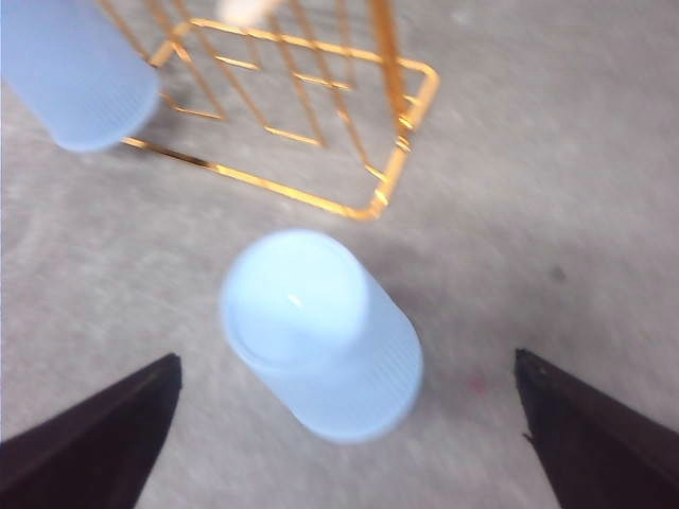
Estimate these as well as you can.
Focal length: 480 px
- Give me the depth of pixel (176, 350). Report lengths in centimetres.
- 29.8cm.
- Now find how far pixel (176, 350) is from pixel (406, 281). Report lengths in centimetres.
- 14.8cm or so.
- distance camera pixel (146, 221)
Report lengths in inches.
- Somewhere near 13.5in.
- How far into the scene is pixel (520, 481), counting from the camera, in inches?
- That's 9.2in.
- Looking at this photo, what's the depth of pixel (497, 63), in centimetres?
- Its depth is about 34.1cm.
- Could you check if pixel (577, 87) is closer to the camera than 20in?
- yes
